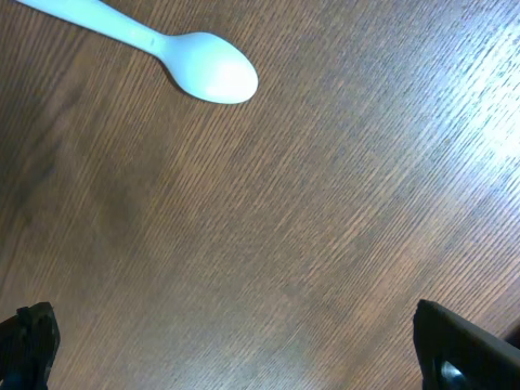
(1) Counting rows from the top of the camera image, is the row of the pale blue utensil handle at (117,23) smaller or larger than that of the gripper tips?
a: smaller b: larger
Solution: a: smaller
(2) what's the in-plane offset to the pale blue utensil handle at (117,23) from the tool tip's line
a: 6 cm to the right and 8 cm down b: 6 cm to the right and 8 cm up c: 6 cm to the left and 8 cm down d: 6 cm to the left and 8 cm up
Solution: d: 6 cm to the left and 8 cm up
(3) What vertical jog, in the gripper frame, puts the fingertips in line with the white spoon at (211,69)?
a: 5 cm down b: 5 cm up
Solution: b: 5 cm up
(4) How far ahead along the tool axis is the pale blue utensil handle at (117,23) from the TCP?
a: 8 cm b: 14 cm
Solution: b: 14 cm
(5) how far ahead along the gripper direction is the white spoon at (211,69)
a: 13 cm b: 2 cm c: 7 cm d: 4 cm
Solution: a: 13 cm
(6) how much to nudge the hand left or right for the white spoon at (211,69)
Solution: 1 cm to the left.
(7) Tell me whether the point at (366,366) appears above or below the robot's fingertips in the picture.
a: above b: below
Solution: b: below
